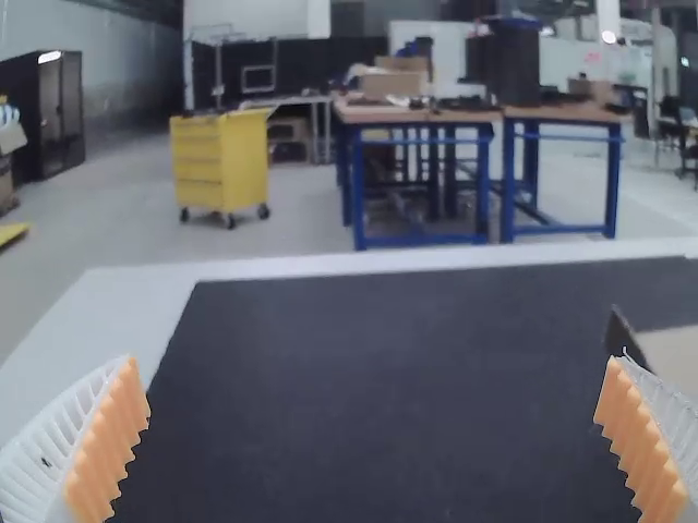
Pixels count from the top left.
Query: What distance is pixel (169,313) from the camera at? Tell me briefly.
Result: The range from the camera to pixel (169,313) is 85 cm.
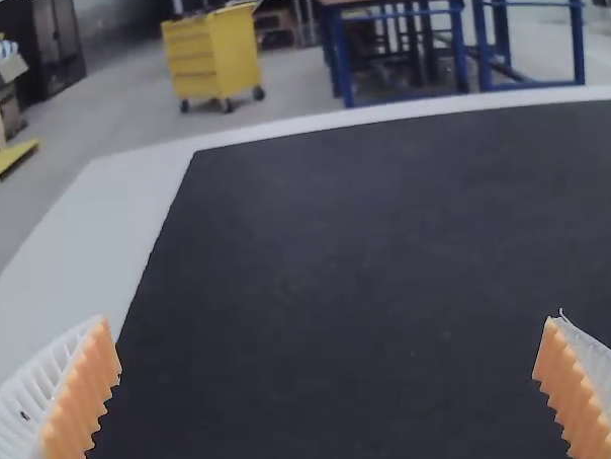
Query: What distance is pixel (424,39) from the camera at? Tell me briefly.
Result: The range from the camera to pixel (424,39) is 416 cm.
